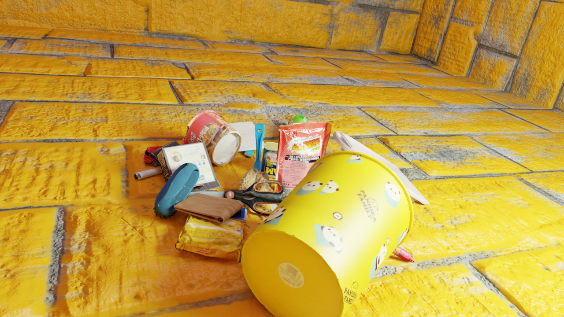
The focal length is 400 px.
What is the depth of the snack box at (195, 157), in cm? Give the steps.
Edge pixels: (180, 144), (196, 191)
Physical size ≈ 11.8 cm
Size in the image = sqrt((196 - 180)^2 + (191 - 144)^2) = 50 px
Depth = focal length * physical size / size in the image = 400 * 11.8 / 50 = 94.4 cm
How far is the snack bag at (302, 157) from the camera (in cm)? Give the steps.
Edge pixels: (288, 124), (288, 193)
Physical size ≈ 16.3 cm
Size in the image = 193 - 124 = 69 px
Depth = focal length * physical size / size in the image = 400 * 16.3 / 69 = 94.5 cm
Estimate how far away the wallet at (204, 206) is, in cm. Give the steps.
Edge pixels: (177, 203), (235, 213)
Physical size ≈ 12.4 cm
Size in the image = sqrt((235 - 177)^2 + (213 - 203)^2) = 59 px
Depth = focal length * physical size / size in the image = 400 * 12.4 / 59 = 84.1 cm
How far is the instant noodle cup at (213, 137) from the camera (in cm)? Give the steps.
Edge pixels: (190, 120), (237, 152)
Physical size ≈ 15.8 cm
Size in the image = sqrt((237 - 190)^2 + (152 - 120)^2) = 57 px
Depth = focal length * physical size / size in the image = 400 * 15.8 / 57 = 110.9 cm
